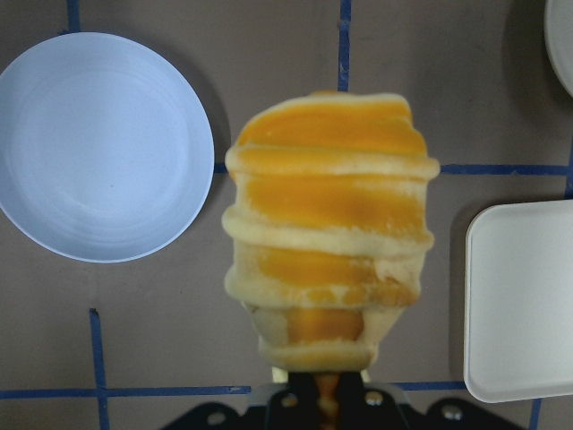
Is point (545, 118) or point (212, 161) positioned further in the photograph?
point (545, 118)

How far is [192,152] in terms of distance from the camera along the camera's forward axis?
386 millimetres

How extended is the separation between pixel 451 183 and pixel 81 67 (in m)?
0.36

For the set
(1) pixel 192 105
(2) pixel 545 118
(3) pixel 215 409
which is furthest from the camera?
(2) pixel 545 118

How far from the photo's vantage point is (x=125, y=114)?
14.96 inches

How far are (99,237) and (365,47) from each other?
310 mm

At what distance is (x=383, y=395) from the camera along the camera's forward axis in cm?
11.4

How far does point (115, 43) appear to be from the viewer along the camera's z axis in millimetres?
353

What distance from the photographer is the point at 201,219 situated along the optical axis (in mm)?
411

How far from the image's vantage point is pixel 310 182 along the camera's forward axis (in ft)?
0.38

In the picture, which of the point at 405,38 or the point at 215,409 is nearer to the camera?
the point at 215,409

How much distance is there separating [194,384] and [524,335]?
0.36m

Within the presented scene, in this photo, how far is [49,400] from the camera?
0.44 meters

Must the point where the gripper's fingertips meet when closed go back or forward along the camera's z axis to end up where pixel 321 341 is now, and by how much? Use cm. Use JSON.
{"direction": "back", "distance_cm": 4.1}

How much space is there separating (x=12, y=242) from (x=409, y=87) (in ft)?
1.36

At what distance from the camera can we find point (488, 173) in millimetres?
417

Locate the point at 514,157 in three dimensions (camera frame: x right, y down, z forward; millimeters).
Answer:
(224, -55, 416)

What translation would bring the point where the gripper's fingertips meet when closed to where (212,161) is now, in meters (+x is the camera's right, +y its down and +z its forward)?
(-0.083, -0.106, 0.215)

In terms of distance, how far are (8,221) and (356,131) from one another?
40.6 centimetres

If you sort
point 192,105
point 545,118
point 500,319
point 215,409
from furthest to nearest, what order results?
point 500,319 > point 545,118 > point 192,105 > point 215,409

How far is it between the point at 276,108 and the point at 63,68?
32.1cm

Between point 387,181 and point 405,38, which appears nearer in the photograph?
point 387,181

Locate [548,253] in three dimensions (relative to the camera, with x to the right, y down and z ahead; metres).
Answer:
(0.271, 0.044, 0.437)

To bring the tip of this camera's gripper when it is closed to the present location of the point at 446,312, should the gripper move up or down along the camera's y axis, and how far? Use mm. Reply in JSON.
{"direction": "down", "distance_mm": 47}

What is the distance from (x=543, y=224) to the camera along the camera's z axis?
42.9 centimetres

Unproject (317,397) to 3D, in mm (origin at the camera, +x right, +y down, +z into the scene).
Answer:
(7, 53, 119)

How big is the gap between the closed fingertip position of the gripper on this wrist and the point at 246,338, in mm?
292
